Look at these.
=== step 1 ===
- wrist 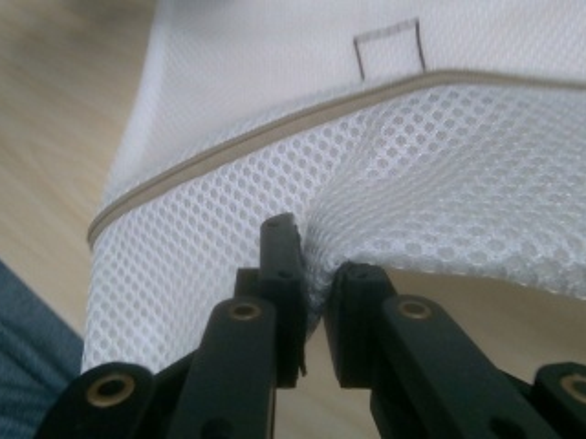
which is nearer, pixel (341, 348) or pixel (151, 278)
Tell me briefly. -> That's pixel (341, 348).
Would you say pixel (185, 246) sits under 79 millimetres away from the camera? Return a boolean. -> false
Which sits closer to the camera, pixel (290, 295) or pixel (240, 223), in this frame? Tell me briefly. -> Looks like pixel (290, 295).
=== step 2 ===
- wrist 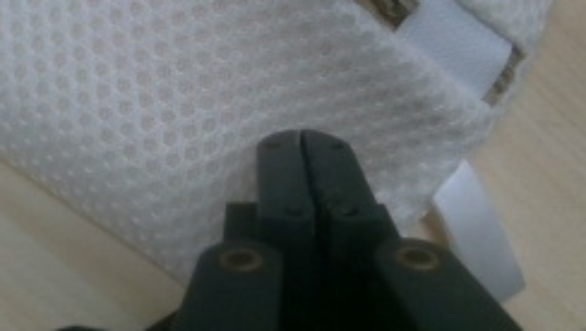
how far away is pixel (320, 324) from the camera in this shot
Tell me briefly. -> I'd estimate 80 millimetres.
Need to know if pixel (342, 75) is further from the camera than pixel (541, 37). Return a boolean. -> false
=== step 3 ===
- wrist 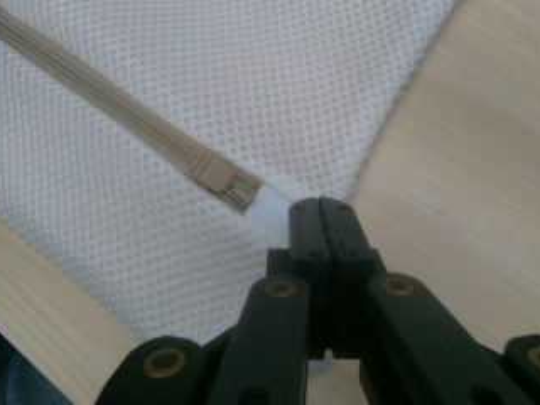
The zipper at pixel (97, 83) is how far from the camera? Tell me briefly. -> It's roughly 168 millimetres from the lens.
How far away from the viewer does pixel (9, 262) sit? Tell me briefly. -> It's 163 millimetres away.
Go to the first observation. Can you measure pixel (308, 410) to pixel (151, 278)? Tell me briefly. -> 84 millimetres
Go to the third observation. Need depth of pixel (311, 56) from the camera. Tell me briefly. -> It's roughly 153 millimetres from the lens.
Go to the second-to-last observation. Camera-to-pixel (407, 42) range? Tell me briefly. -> It's 124 millimetres away.
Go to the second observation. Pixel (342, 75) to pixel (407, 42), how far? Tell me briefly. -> My estimate is 27 millimetres.
